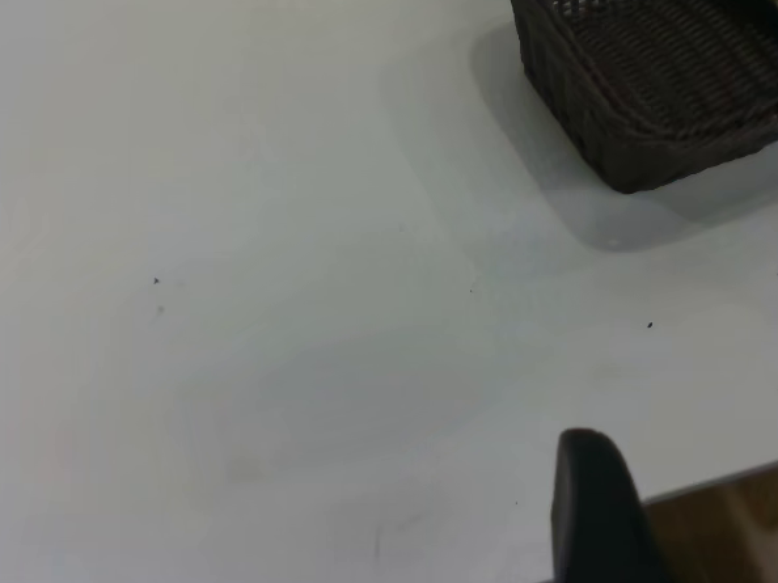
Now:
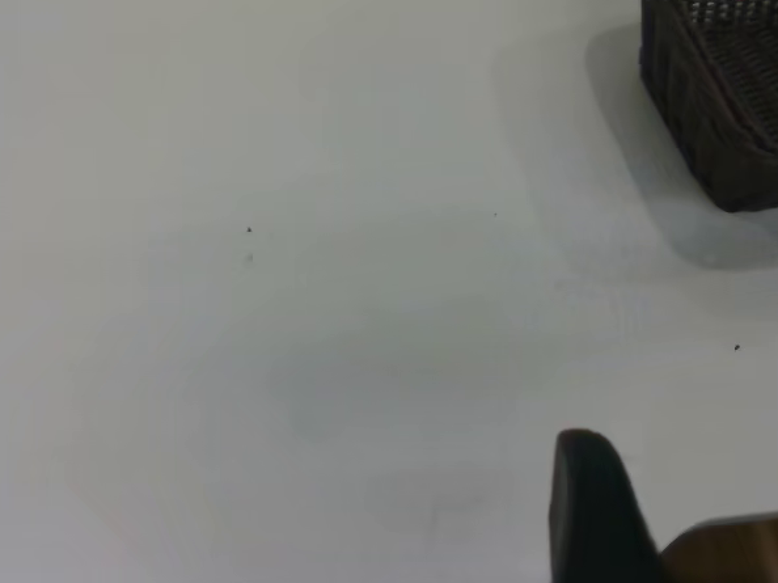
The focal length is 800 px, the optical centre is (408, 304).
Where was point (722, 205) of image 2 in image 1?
[618, 188]
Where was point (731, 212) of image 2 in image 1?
[629, 194]
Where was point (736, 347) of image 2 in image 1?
[649, 325]
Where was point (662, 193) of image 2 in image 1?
[560, 184]
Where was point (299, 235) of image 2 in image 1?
[208, 277]
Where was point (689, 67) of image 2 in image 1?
[562, 61]
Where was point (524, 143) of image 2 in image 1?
[421, 154]
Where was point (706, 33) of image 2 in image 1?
[581, 22]
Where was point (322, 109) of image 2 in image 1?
[216, 147]
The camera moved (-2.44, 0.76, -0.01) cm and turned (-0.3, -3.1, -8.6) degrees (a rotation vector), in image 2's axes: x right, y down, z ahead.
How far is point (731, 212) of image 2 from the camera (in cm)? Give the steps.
In image 1: (629, 194)
Lens distortion: small
With the camera's turn undone = (629, 194) rotated by (0.3, 3.1, 8.6) degrees = (691, 226)
Parallax in x = 691 - 731 = -40 px
Pixels from centre = 691 - 408 = 283 px
Depth = (focal length · move right - pixels from centre · move ahead) / parallax = (800 · (-2.44) - 283 · (-0.01)) / (-40) = (-1952 - (-2.83)) / (-40) = -1949.17 / (-40) = 48.7 cm
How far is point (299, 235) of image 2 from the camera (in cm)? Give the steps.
In image 1: (208, 277)
Lens distortion: small
With the camera's turn undone = (208, 277) rotated by (0.3, 3.1, 8.6) degrees = (260, 247)
Parallax in x = 260 - 299 = -39 px
Pixels from centre = 260 - 408 = -148 px
Depth = (focal length · move right - pixels from centre · move ahead) / parallax = (800 · (-2.44) - (-148) · (-0.01)) / (-39) = (-1952 - 1.48) / (-39) = -1953.48 / (-39) = 50.1 cm
